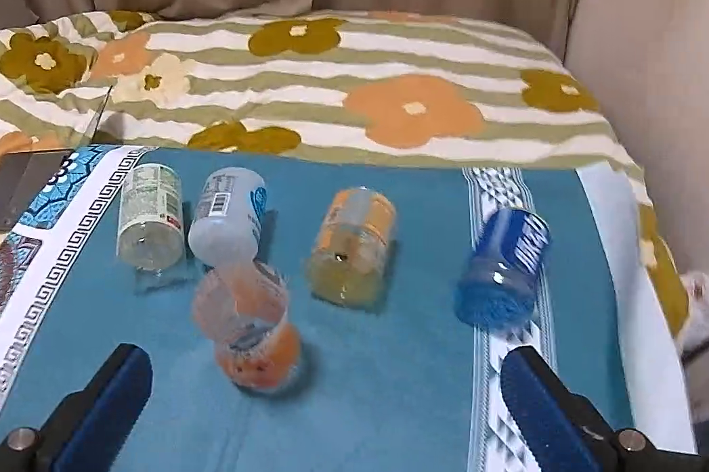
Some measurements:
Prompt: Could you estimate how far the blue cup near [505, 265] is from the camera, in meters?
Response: I'd say 0.283 m.

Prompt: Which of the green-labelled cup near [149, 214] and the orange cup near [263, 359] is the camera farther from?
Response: The green-labelled cup.

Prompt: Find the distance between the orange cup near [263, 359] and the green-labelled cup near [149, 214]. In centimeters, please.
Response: Best guess: 16.8 cm.

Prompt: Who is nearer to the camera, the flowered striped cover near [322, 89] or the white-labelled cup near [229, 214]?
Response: the white-labelled cup

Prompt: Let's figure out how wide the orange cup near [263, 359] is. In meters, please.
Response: Around 0.048 m across.

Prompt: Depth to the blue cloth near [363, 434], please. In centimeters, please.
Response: About 26.7 cm from the camera.

